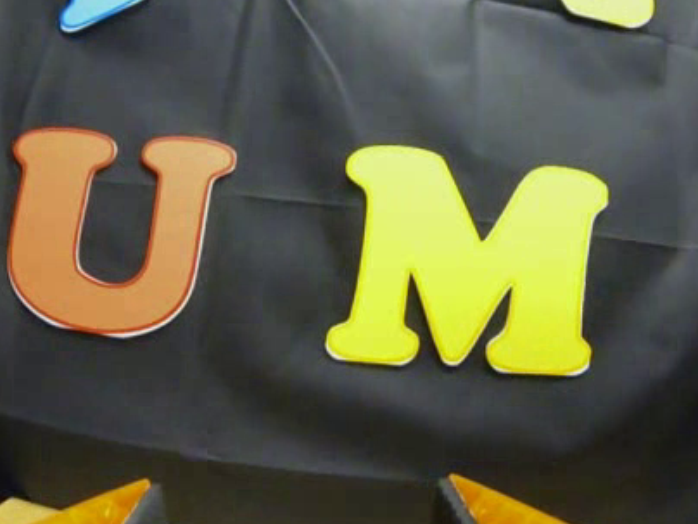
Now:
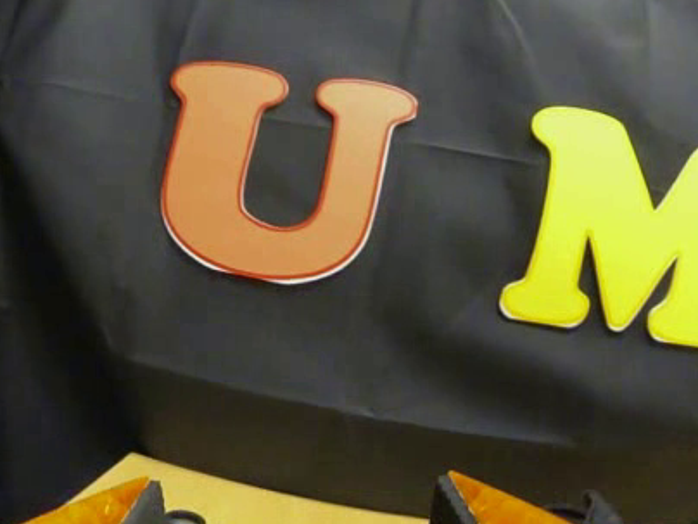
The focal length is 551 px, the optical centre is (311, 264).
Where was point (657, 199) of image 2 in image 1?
[484, 230]
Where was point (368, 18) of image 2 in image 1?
[193, 73]
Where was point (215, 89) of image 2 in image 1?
[51, 154]
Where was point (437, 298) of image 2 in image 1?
[266, 343]
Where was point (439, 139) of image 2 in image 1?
[258, 188]
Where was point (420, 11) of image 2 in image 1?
[242, 61]
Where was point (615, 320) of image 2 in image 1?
[450, 355]
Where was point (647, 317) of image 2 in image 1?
[484, 349]
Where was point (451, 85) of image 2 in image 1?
[270, 133]
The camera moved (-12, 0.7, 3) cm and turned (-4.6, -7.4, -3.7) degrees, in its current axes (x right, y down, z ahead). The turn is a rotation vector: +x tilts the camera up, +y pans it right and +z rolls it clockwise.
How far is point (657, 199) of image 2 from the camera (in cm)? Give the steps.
Same point in image 1: (484, 230)
Lens distortion: too large to triangulate
Depth by eye ≈ 55.7 cm
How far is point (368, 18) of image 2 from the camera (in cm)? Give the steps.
Same point in image 1: (193, 73)
Lens distortion: too large to triangulate
Depth by eye ≈ 61.3 cm
